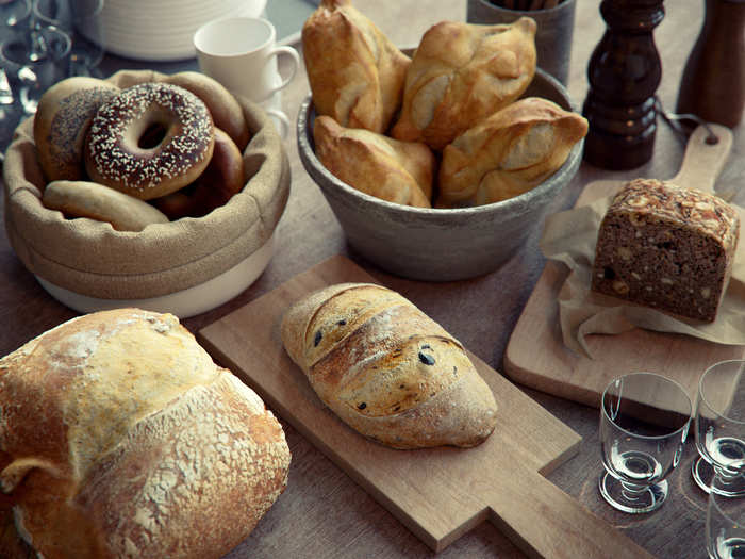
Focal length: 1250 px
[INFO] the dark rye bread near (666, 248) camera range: 1077 mm
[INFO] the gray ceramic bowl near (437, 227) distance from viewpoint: 1067 mm
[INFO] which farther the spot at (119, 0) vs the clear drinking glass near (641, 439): the spot at (119, 0)
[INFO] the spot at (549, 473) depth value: 1004 mm
